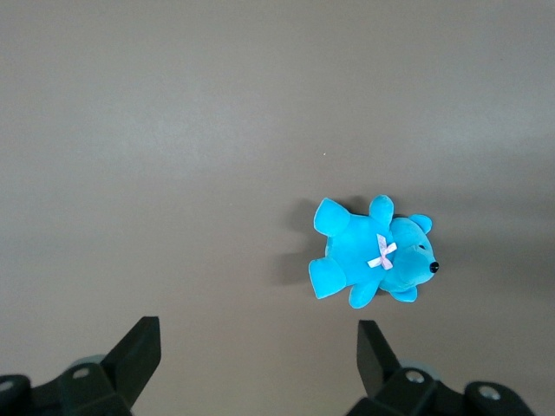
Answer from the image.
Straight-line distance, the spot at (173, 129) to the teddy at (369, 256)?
36.5 centimeters
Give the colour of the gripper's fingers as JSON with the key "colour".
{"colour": "black"}
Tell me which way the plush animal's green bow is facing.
The bow is pink, not green; it faces up towards the camera.
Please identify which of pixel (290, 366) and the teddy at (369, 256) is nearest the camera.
the teddy at (369, 256)
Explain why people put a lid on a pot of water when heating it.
A lid traps heat and steam, so the water boils sooner.
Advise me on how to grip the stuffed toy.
Squeeze gently around its soft body.
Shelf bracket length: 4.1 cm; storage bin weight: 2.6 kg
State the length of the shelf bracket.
The shelf bracket is 4.1 cm long.
